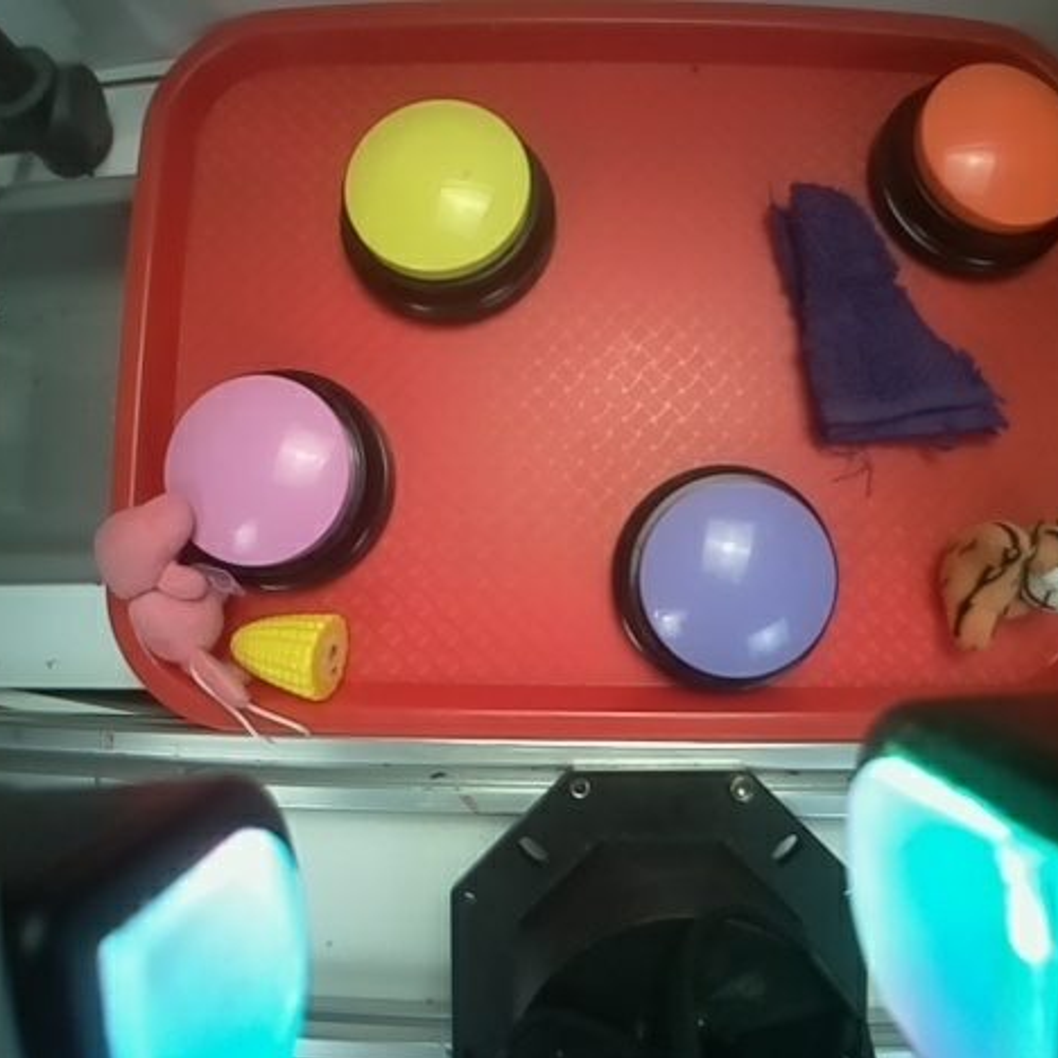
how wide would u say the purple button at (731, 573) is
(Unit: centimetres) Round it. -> 8
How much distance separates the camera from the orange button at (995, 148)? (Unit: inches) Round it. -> 11
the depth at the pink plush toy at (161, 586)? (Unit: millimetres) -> 261
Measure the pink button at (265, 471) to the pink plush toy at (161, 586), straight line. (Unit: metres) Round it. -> 0.06
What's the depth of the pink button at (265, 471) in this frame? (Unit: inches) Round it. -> 10
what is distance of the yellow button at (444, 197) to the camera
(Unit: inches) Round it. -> 10
